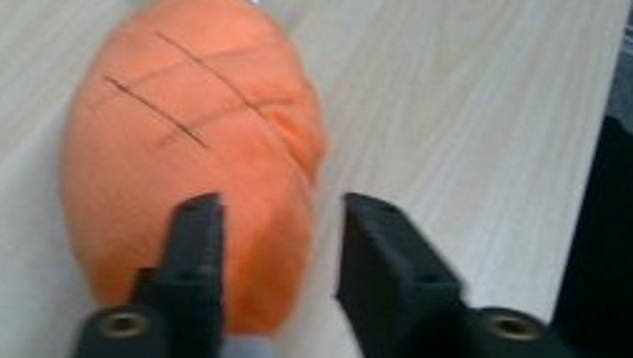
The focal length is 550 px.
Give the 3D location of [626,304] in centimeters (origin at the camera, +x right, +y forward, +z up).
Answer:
(16.0, 30.7, -6.6)

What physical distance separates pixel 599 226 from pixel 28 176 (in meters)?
0.297

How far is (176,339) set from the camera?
0.238ft

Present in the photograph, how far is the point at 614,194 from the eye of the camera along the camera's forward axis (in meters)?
0.337

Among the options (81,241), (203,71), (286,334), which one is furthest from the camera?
(286,334)

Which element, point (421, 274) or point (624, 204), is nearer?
point (421, 274)

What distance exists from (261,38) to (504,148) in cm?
11.6

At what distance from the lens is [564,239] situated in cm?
21.5

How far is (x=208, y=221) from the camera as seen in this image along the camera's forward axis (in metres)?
0.091

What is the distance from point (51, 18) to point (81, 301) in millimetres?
117

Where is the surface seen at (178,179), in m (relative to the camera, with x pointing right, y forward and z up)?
(-0.033, 0.128, 0.000)

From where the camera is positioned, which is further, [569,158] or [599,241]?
[599,241]

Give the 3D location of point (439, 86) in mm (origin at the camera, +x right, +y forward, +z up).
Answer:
(50, 238, 38)

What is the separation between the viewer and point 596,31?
281 mm

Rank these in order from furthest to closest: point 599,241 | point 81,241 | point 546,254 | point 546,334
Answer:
point 599,241, point 546,254, point 81,241, point 546,334

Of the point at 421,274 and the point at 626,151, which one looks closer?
the point at 421,274

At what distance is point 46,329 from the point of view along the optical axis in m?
0.151

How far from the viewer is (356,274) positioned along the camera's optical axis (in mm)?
96

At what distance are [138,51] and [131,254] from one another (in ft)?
0.216

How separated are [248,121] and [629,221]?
26.9 centimetres

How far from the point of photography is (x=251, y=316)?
0.376 feet

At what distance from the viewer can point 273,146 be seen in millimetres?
143

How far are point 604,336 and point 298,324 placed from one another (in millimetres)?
199
